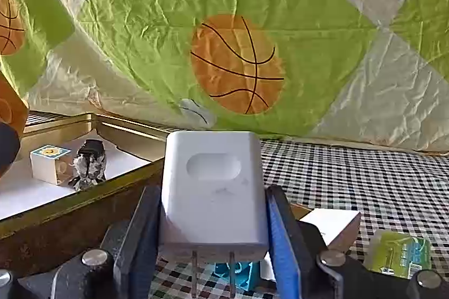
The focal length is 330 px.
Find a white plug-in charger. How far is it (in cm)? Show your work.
Pixel: (214, 206)
Edges: (164, 213), (266, 214)
Apparent size = √((266 − 164)² + (214 − 213)²) = 102 px
Actual size ≈ 3.4 cm
Distance = focal length × actual size / apparent size = 330 × 3.4 / 102 = 11.0 cm
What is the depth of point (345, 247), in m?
0.210
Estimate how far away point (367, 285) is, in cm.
6.4
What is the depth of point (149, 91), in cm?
59.0
